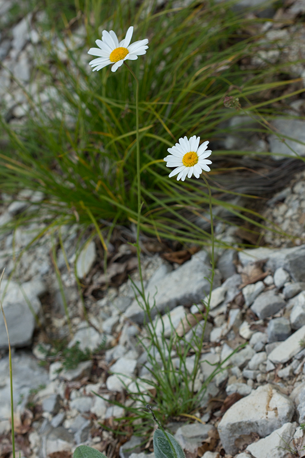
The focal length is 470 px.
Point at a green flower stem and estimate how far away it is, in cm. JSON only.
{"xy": [137, 176], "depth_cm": 34.1}
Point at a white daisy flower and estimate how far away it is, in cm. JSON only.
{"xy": [116, 50], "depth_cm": 31.0}
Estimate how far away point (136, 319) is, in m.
0.523
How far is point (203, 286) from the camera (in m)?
0.489
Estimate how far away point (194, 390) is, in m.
0.427
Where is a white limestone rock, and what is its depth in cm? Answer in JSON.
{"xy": [254, 415], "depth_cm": 36.1}
